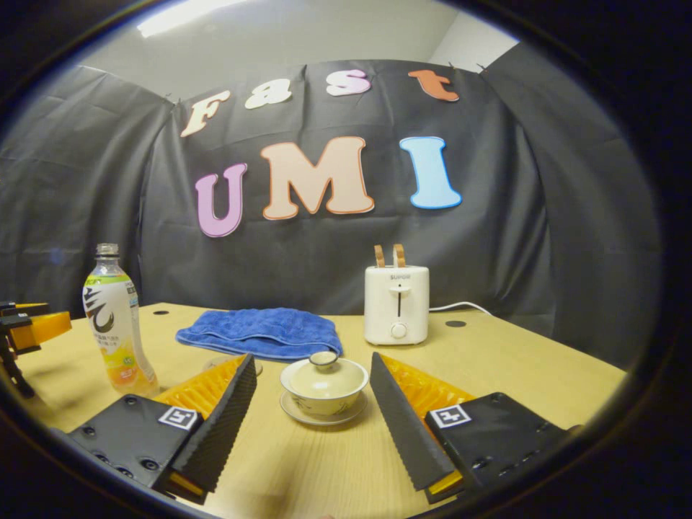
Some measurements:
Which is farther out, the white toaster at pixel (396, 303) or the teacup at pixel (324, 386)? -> The white toaster
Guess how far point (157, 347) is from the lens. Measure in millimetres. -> About 314 millimetres
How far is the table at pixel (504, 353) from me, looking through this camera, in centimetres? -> About 31.6 centimetres
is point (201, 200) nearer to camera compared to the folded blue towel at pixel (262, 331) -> No
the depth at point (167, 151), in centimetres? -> About 77.1 centimetres
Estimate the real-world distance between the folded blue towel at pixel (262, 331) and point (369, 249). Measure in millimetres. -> About 448 millimetres
